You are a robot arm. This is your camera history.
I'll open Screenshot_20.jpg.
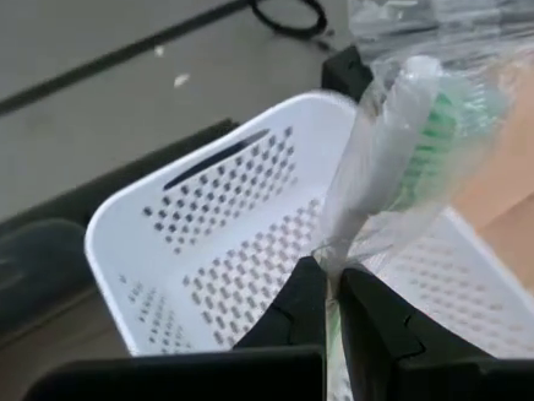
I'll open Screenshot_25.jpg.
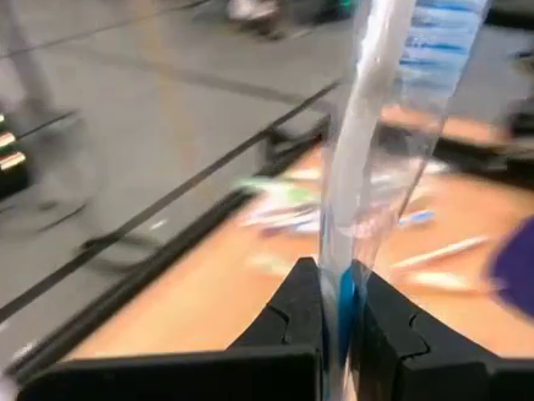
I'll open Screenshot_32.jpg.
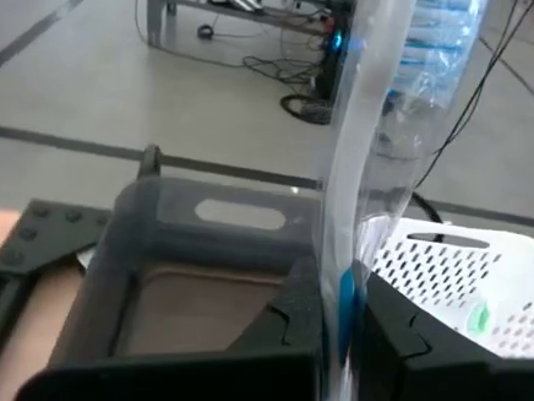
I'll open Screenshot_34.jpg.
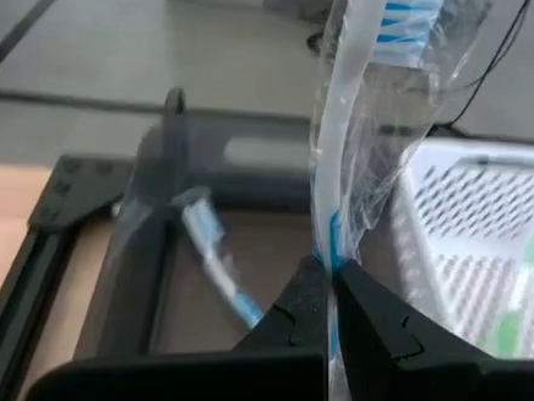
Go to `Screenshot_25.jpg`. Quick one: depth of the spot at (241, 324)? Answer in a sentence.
It's roughly 41.1 cm from the lens.
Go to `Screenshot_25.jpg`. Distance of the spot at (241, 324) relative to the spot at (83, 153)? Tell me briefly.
Close to 248.7 cm.
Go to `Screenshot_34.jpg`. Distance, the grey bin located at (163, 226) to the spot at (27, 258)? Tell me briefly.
Around 7.6 cm, point to point.
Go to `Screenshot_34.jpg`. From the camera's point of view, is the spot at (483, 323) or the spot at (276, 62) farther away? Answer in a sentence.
The spot at (276, 62), it's more distant.
